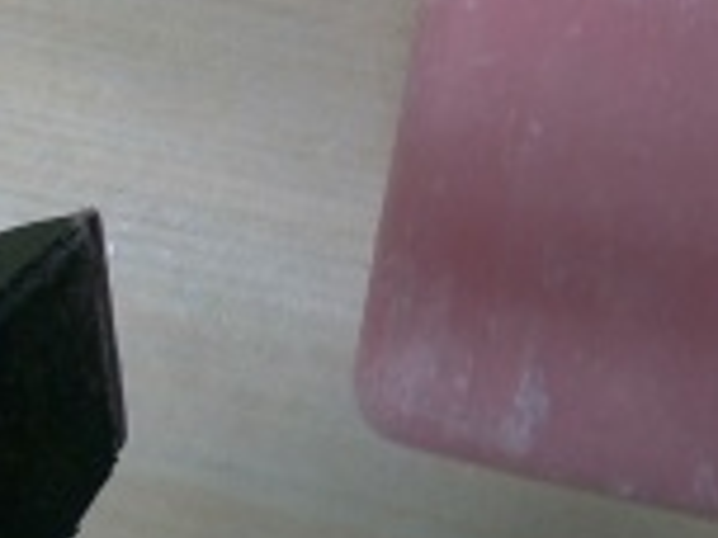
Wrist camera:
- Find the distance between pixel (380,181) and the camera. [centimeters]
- Around 14.0 centimeters.
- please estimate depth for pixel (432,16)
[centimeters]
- About 10.4 centimeters from the camera.
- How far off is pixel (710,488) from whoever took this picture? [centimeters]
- That's 10.5 centimeters.
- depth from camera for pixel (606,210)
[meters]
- 0.102 meters, roughly.
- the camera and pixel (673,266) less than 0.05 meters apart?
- nope
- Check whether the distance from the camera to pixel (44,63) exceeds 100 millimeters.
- yep
